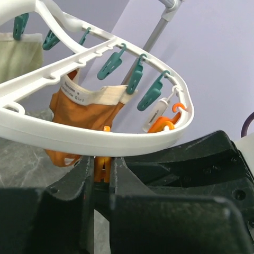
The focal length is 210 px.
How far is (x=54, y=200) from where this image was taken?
39 mm

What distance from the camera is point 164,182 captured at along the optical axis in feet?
0.573

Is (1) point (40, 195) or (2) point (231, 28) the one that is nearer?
(1) point (40, 195)

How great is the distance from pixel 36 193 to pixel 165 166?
13.8 cm

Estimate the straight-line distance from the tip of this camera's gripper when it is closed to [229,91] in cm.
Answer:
59.1

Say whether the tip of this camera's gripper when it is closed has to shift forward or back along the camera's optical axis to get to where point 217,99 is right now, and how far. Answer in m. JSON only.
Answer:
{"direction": "forward", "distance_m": 0.502}

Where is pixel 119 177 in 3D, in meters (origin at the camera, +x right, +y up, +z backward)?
(-0.003, -0.022, -0.091)

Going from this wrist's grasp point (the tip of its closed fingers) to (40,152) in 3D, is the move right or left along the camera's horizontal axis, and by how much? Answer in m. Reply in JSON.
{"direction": "left", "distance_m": 0.261}

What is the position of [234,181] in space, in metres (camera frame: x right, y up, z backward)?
(0.070, -0.036, -0.139)

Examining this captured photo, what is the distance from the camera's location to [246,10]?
57.2cm

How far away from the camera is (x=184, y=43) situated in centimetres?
66.3

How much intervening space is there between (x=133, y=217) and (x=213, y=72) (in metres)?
0.686

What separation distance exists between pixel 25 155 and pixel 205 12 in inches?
26.85

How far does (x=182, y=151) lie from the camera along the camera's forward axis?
0.166 m

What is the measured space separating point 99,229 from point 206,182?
0.410ft

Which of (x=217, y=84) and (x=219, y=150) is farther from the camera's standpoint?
(x=217, y=84)

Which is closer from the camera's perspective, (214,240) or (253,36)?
(214,240)

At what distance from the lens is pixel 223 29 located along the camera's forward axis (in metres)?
0.605

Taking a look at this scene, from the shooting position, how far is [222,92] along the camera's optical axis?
0.640 metres

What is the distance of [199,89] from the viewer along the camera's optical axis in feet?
2.192

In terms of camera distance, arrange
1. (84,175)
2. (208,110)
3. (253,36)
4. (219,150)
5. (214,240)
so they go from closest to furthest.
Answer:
(214,240) < (84,175) < (219,150) < (253,36) < (208,110)

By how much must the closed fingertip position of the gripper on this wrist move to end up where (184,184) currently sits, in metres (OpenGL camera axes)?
(0.061, -0.027, -0.021)

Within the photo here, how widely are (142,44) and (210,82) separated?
0.262 meters

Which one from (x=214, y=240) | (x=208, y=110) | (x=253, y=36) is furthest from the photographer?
(x=208, y=110)

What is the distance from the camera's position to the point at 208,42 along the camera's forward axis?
63.1 cm

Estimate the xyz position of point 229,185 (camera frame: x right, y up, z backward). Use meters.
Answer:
(0.066, -0.038, -0.138)

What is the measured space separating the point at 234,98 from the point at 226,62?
0.359ft
